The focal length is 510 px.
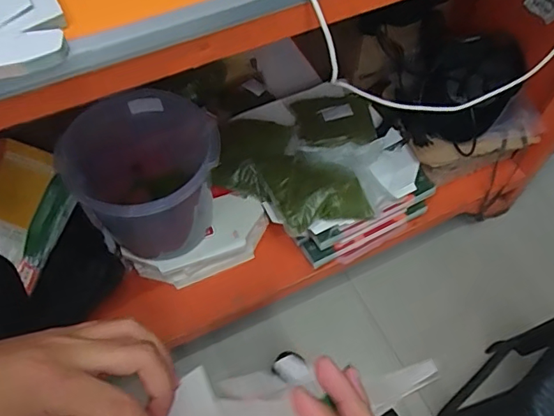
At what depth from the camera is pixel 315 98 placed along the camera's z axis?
109.2 cm

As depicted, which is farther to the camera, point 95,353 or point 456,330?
point 456,330

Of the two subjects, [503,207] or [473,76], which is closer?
[473,76]

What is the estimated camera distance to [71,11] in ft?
2.189

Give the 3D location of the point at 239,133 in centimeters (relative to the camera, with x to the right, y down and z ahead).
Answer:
(-7.9, -15.6, 105.8)

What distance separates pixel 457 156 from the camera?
39.60 inches

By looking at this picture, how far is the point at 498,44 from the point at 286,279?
66.9 cm

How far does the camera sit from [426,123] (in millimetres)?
1052

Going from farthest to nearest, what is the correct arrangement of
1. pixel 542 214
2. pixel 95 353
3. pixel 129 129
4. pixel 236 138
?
pixel 542 214 > pixel 236 138 > pixel 129 129 > pixel 95 353

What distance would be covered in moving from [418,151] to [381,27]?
0.892ft

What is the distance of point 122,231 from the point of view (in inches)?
36.99

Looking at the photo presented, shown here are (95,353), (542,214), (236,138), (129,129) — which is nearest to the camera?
(95,353)

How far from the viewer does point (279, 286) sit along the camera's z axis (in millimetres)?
990

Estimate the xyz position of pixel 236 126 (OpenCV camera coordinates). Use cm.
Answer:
(-8.5, -17.3, 107.2)

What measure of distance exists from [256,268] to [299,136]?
0.924 ft

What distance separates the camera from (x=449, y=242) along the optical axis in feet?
4.062

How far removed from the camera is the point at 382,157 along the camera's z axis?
3.351 ft

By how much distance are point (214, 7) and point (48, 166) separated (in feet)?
1.736

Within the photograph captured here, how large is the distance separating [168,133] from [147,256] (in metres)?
0.238

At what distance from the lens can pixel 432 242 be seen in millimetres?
1249

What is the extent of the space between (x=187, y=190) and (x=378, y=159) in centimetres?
40.8

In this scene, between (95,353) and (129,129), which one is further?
(129,129)

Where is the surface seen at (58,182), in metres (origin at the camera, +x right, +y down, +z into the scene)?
(-0.357, -0.041, 0.832)
